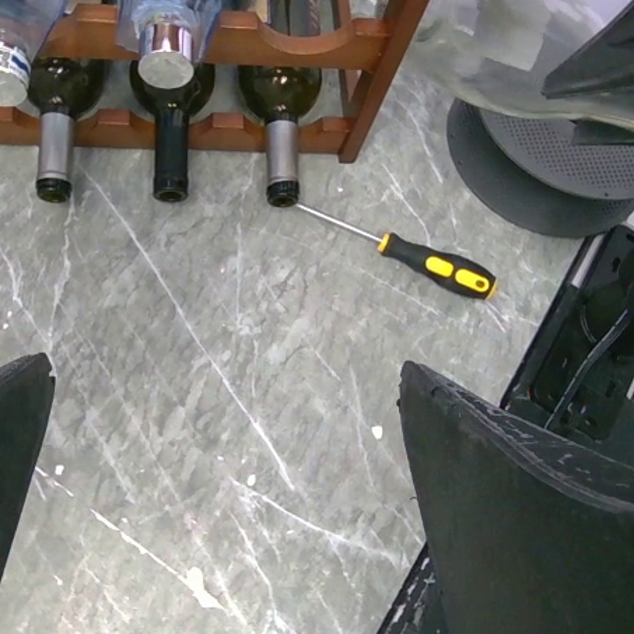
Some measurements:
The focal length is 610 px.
Moving sideways at a steady speed, the silver cap located at 165,39 would exit the picture slowest by heading which way, left or right?
Right
If the silver cap located at 165,39 were pushed sideways toward the image's nearest edge, would it go right or left?
Left
Suppose a fan blew on the screwdriver located at 441,266 from the side that faces away from the centre of the picture. Which way would it get pushed, right or left?
Left
